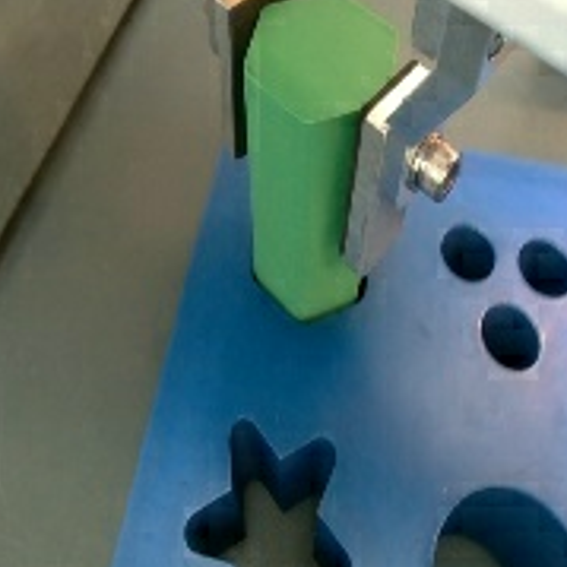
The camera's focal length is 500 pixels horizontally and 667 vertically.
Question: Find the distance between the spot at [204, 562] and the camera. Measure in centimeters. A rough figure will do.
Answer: I'd estimate 14 centimeters.

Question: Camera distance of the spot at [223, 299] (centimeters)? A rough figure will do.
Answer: Estimated at 18 centimeters.

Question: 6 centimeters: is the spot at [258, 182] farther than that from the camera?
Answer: Yes.

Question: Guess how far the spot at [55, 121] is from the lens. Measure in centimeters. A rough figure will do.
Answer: Its depth is about 27 centimeters.

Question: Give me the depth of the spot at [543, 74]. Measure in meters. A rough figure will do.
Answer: Roughly 0.29 meters.

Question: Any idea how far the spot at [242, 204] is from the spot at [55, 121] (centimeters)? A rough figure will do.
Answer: It comes to 14 centimeters.

